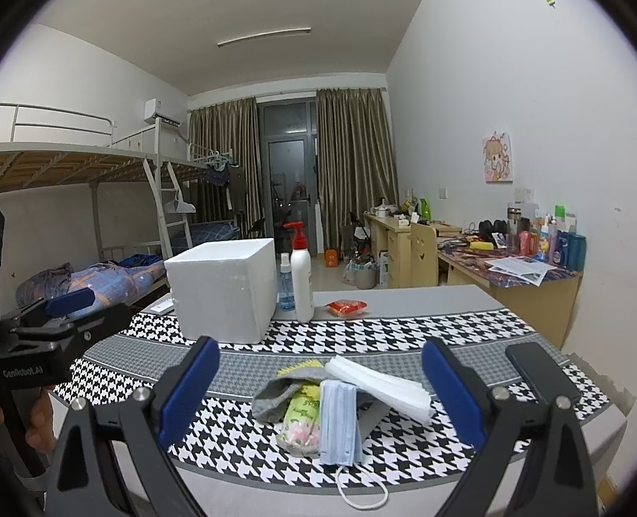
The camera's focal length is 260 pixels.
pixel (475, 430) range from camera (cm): 5.6
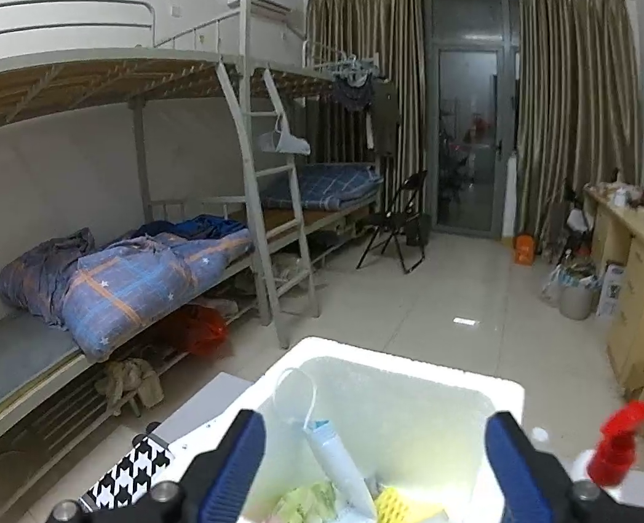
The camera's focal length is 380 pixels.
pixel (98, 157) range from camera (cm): 205.5
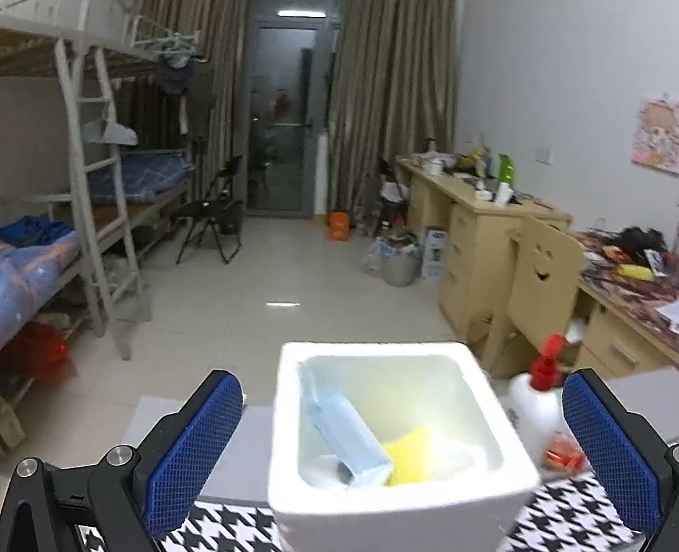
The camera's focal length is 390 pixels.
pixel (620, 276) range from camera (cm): 98.2
